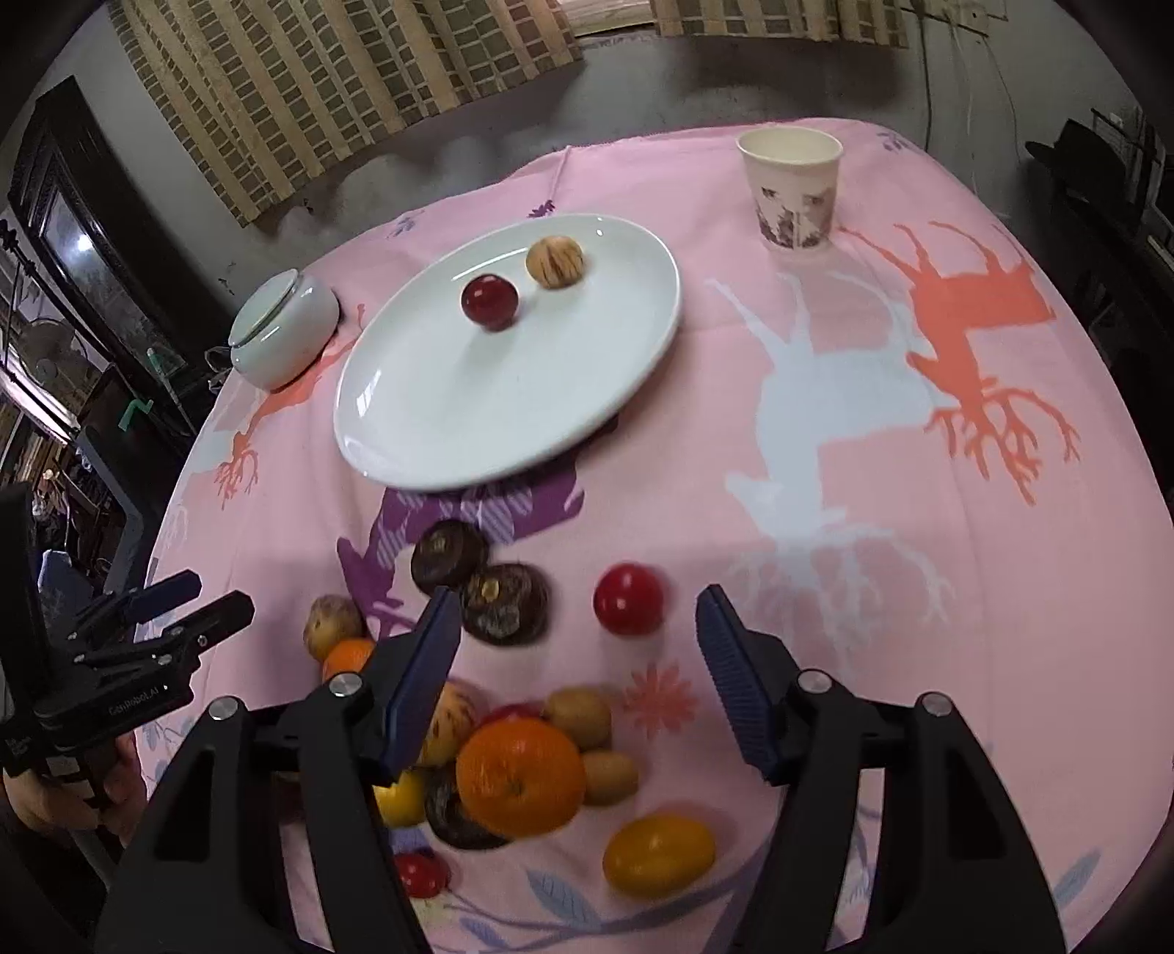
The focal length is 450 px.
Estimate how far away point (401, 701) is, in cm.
7.3
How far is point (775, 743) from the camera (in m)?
0.063
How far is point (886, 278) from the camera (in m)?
0.228
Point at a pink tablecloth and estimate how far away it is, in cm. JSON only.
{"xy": [881, 588], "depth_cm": 16.0}
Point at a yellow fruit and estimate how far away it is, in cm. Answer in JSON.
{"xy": [659, 856], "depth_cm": 11.6}
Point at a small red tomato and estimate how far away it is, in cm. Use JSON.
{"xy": [629, 599], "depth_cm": 17.7}
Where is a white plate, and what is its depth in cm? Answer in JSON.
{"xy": [441, 434], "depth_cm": 28.1}
